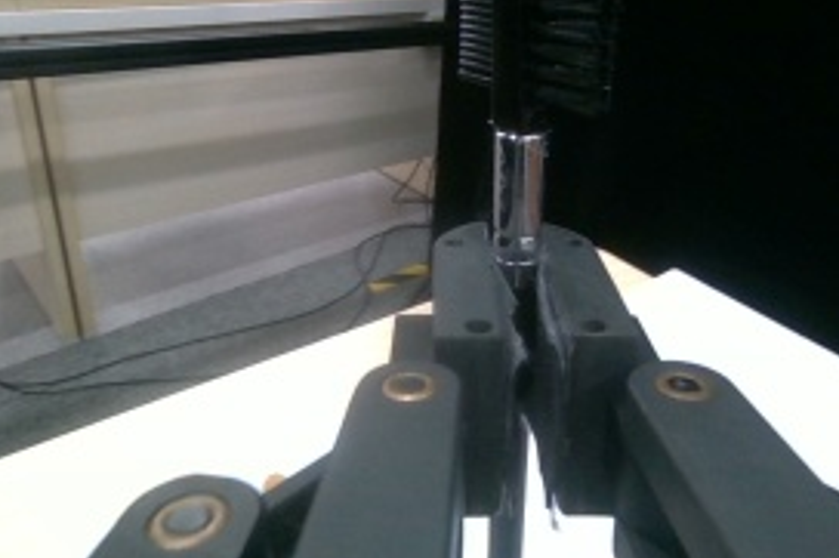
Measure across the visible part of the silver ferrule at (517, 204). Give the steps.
True size ≈ 1.9 cm
Edges: (516, 267), (520, 134)
Size in the image = √((520 − 516)² + (267 − 134)²) = 133 px
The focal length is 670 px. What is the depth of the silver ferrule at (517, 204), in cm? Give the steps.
Depth = focal length × true size / size in the image = 670 × 1.9 / 133 = 9.6 cm
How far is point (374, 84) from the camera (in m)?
1.708
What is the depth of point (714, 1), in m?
1.145
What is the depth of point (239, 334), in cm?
156.8
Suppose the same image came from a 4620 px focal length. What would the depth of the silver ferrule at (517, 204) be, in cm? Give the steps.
Depth = focal length × true size / size in the image = 4620 × 1.9 / 133 = 66.0 cm
